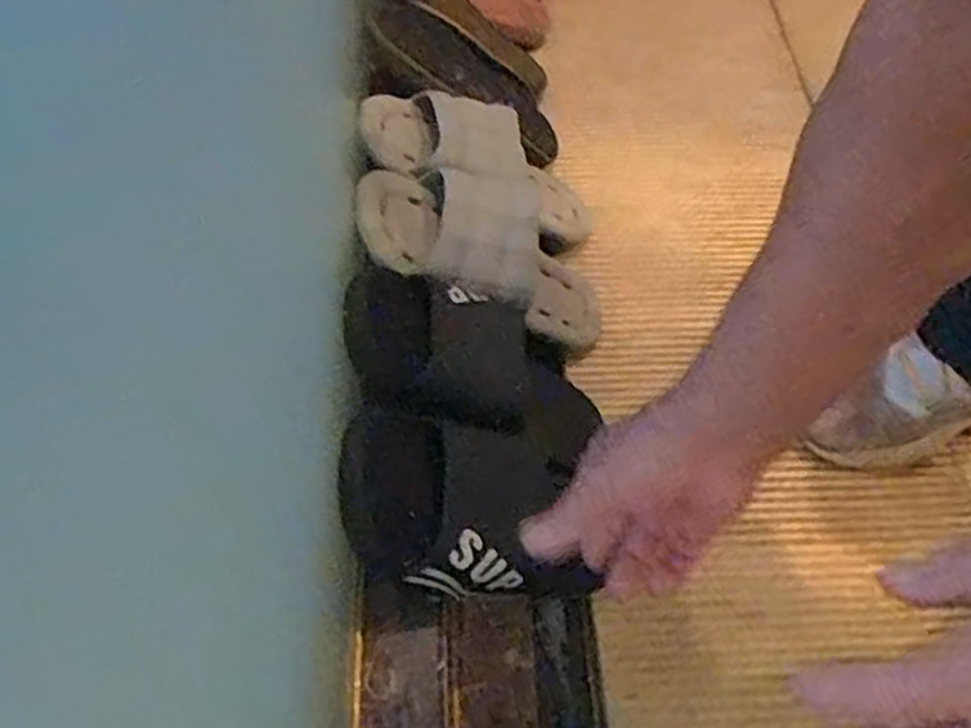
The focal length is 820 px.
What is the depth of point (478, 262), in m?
0.654
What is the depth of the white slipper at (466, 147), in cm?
75.7
